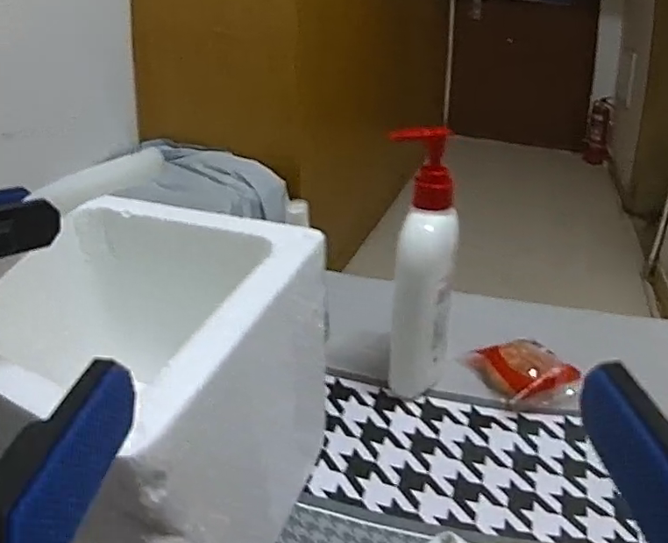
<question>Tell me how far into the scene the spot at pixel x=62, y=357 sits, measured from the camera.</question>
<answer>0.32 m, roughly.</answer>
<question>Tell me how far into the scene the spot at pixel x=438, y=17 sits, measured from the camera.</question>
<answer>3.03 m, roughly.</answer>
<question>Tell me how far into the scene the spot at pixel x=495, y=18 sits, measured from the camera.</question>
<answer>3.29 m, roughly.</answer>
